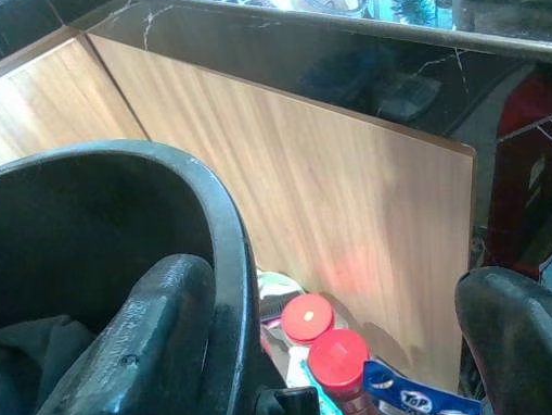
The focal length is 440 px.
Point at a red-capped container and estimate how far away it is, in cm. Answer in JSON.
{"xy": [309, 313], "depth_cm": 88.2}
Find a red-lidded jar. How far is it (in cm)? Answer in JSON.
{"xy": [337, 354], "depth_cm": 81.7}
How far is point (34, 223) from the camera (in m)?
0.26
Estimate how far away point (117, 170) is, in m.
0.22
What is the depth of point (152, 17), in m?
0.67
